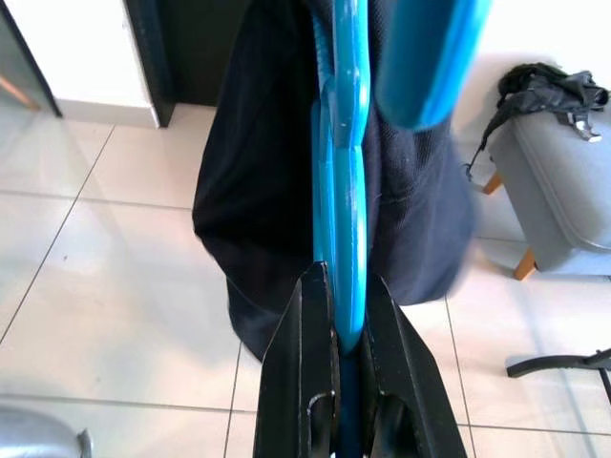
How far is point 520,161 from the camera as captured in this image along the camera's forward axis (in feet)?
3.313

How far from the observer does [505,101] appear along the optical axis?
1042mm

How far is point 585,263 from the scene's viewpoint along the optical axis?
0.899 m

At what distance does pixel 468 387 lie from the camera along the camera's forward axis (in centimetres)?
91.9

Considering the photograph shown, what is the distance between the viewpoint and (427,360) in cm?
7.1

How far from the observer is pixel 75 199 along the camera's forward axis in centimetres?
111.5

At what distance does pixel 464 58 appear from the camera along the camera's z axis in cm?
6.3

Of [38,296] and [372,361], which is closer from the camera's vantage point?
[372,361]

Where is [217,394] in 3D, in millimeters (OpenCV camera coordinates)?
(-198, 390, 876)

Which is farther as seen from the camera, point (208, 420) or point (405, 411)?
point (208, 420)

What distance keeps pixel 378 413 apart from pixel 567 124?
114.3 centimetres

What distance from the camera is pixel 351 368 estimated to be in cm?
7.3

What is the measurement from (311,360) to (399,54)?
0.176 feet

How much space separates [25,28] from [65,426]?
1.022 metres

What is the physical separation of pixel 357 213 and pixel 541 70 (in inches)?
47.48

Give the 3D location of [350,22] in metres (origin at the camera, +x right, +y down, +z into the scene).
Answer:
(0.009, -0.037, 0.072)

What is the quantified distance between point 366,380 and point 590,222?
0.966m

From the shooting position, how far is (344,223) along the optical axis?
0.071 meters

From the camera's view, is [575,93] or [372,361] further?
[575,93]

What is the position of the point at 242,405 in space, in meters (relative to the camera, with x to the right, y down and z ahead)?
(-0.142, 0.415, 0.874)
